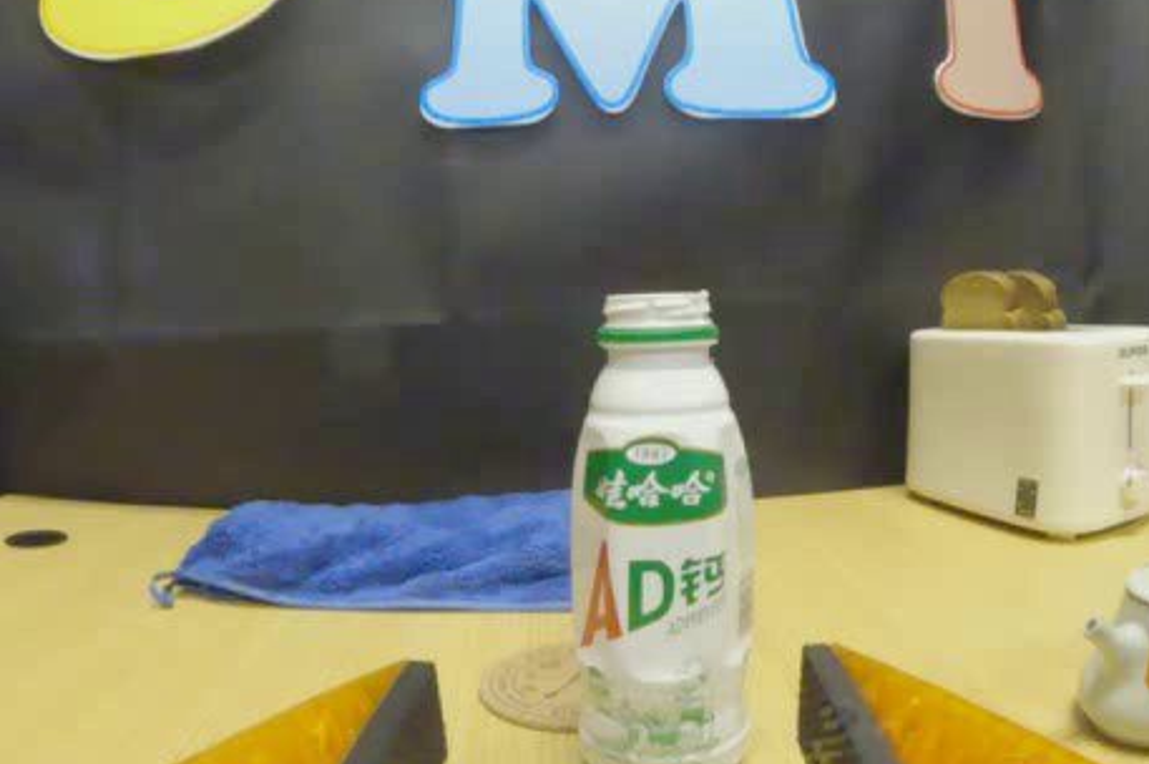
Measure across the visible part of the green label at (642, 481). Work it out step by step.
Physical size: about 4.2 cm
Edge pixels: (584, 481), (725, 481)
Apparent size = 725 - 584 = 141 px
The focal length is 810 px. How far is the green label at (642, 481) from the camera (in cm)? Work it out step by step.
Depth = focal length * physical size / apparent size = 810 * 4.2 / 141 = 24.1 cm
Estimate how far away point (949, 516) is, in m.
0.61
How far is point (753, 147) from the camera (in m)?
0.68
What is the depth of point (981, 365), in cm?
59.5
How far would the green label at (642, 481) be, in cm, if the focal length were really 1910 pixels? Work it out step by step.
Depth = focal length * physical size / apparent size = 1910 * 4.2 / 141 = 56.9 cm
